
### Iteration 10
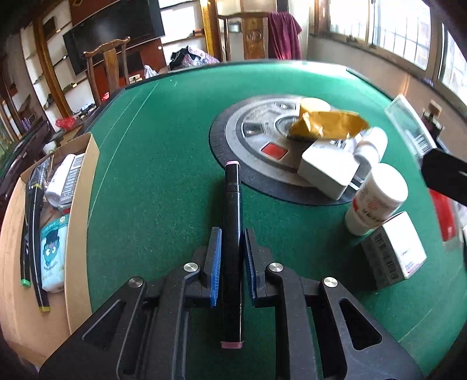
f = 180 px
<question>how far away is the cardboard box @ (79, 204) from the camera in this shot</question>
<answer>~13.8 centimetres.</answer>
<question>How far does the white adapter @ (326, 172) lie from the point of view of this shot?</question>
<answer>~13.3 centimetres.</answer>
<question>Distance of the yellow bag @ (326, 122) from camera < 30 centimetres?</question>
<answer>Yes.</answer>
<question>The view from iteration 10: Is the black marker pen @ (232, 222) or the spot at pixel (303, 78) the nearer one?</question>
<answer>The black marker pen @ (232, 222).</answer>

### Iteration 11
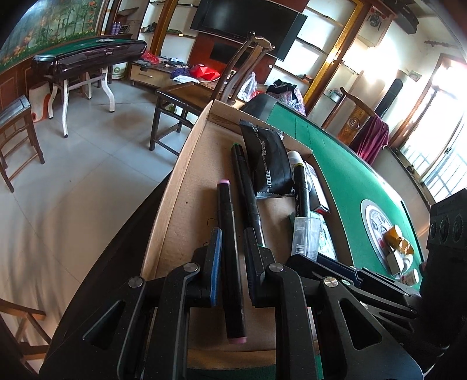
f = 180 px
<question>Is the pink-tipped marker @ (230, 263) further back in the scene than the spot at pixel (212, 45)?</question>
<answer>No.</answer>
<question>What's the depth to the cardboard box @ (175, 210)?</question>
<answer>~15.1 centimetres.</answer>
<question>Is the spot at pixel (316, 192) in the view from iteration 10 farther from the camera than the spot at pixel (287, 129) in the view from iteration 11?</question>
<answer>No.</answer>
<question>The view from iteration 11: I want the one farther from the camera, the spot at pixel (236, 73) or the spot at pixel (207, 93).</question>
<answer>The spot at pixel (207, 93).</answer>
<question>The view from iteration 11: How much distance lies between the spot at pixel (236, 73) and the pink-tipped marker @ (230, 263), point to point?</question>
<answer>~101.6 centimetres.</answer>
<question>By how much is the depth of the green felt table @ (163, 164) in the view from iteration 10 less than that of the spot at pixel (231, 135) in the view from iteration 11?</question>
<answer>7.3 centimetres.</answer>
